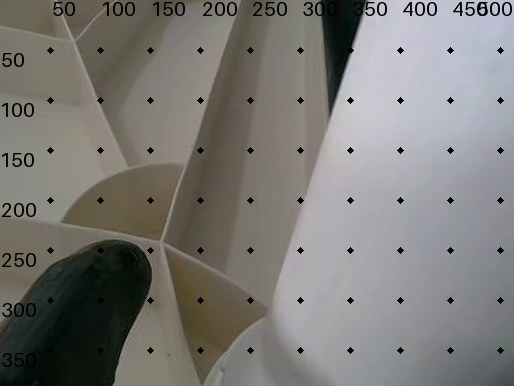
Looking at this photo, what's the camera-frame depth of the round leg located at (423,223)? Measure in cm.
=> About 6 cm
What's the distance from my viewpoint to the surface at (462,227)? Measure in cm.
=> About 6 cm
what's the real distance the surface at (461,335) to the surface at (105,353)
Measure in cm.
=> About 6 cm
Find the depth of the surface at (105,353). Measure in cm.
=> About 7 cm
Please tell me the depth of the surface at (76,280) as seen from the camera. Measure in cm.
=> About 7 cm
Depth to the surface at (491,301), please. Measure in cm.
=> About 6 cm
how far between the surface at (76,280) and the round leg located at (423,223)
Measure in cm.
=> About 6 cm
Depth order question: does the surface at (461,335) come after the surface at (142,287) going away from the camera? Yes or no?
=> No
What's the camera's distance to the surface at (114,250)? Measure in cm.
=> About 9 cm
